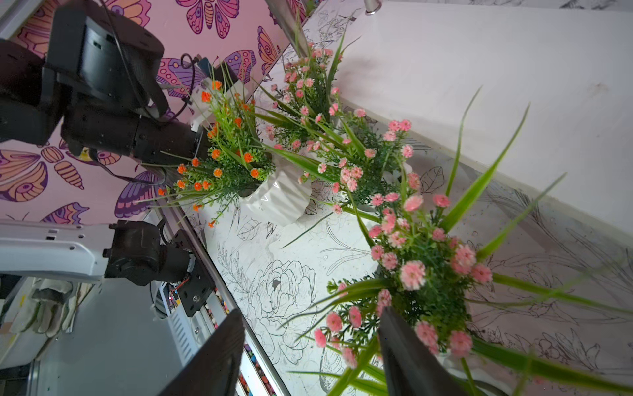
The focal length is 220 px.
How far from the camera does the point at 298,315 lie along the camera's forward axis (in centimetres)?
32.3

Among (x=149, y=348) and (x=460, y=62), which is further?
(x=149, y=348)

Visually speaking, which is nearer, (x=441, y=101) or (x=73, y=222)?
(x=441, y=101)

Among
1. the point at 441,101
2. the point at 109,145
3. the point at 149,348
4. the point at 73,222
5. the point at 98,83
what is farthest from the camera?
the point at 73,222

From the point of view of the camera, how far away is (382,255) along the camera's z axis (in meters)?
0.154

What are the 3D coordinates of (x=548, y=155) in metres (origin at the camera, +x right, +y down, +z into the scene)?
(0.219, -0.033, 0.205)

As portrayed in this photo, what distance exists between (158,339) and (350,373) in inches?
18.33

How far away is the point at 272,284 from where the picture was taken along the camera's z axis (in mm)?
366

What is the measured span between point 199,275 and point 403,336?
0.457m

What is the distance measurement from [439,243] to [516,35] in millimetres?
300

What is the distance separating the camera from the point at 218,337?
77 millimetres

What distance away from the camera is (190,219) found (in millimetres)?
552

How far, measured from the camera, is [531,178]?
204 mm

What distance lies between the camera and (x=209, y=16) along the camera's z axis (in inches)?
23.03

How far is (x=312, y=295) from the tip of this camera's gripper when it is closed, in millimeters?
247

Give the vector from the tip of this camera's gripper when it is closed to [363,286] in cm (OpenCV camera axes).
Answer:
(3.3, 0.5, 4.8)

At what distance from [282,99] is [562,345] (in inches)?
14.94

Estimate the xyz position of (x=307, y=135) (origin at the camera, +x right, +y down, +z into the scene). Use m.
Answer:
(-0.003, -0.070, 0.285)

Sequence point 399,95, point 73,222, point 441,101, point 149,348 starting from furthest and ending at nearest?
point 73,222
point 149,348
point 399,95
point 441,101

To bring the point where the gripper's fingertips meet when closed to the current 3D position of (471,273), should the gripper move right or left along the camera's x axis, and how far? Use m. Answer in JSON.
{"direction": "right", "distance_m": 0.091}

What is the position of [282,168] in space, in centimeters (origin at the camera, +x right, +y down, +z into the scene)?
(-3.6, -3.0, 28.0)

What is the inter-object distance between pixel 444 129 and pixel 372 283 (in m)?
0.206

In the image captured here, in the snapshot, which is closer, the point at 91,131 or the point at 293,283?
the point at 91,131

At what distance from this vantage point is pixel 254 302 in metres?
0.370

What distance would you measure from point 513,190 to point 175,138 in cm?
39.9

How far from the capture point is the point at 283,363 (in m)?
0.308

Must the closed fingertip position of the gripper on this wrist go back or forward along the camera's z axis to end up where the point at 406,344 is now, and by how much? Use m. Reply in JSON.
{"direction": "back", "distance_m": 0.023}
